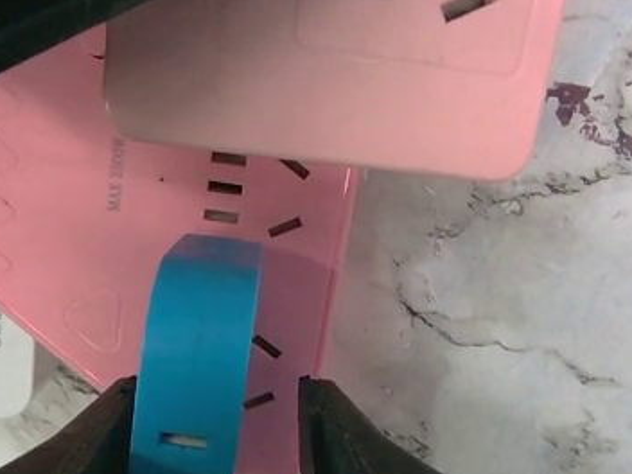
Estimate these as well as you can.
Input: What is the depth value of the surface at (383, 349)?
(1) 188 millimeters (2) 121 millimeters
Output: 1
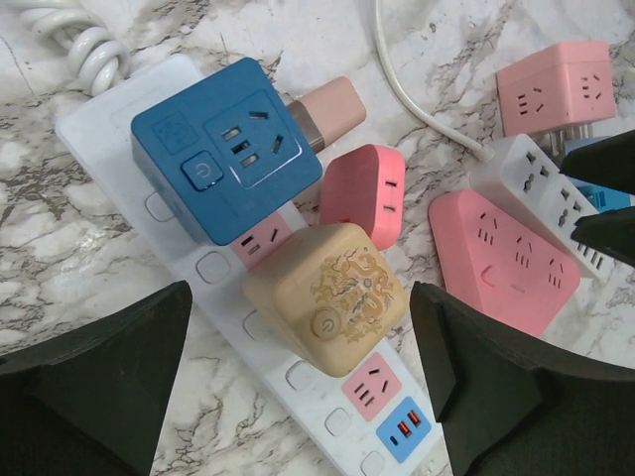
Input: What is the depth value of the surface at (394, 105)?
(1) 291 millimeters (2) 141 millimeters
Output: 1
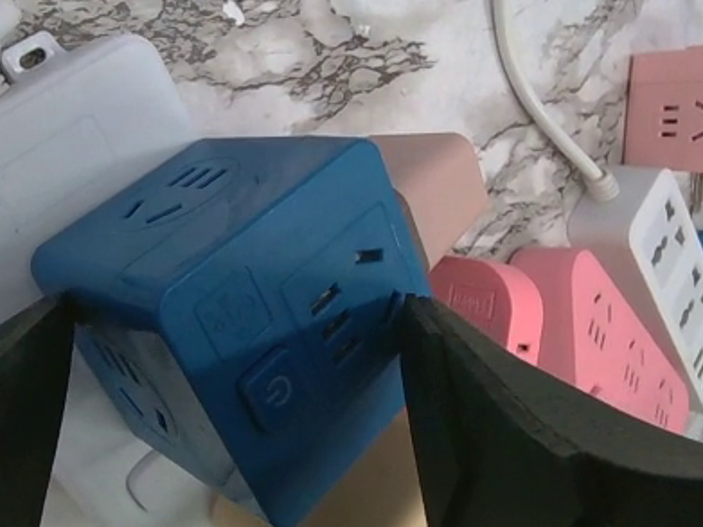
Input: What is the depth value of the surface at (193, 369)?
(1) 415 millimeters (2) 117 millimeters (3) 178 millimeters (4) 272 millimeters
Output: 2
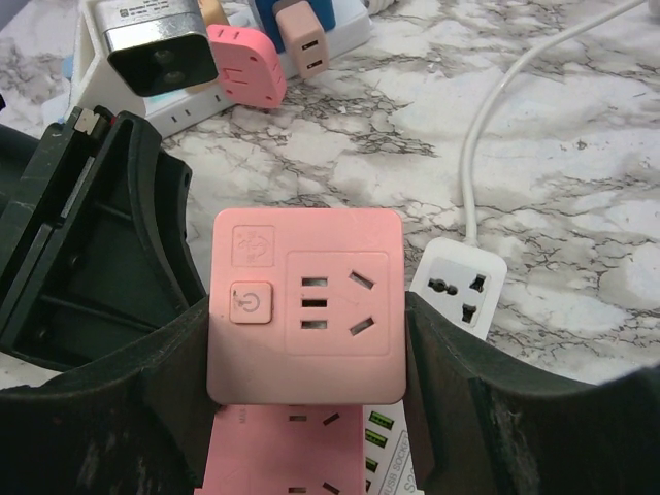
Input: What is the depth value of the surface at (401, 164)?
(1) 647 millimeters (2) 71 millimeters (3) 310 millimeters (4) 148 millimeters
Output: 3
